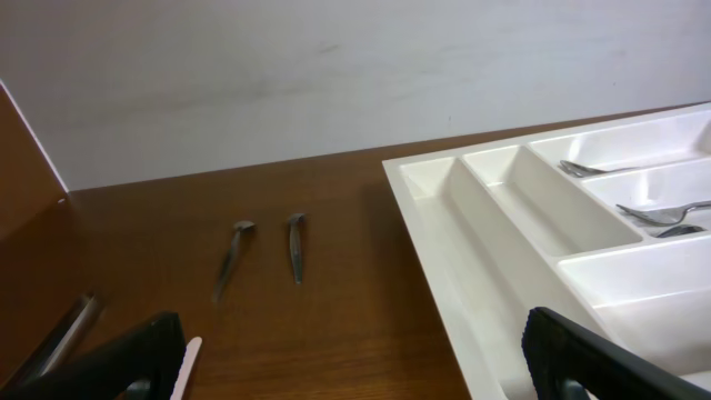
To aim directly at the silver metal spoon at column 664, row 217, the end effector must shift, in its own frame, down.
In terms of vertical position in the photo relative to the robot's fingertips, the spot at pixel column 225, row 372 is further down.
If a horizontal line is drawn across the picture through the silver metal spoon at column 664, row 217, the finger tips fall below it.
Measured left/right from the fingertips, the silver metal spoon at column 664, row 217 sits 30.9 cm right.
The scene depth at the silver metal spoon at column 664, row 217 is 35.8 cm.
